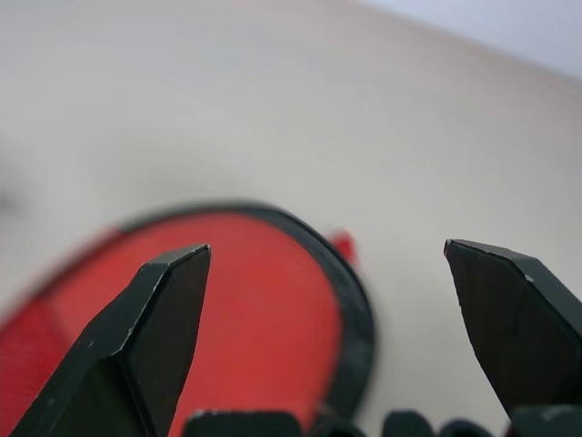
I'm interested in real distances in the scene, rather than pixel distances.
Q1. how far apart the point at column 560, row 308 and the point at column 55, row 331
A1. It's about 20.0 centimeters.

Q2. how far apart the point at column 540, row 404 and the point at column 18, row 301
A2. It's about 22.4 centimeters.

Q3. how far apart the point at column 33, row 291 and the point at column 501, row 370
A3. It's about 21.6 centimeters.

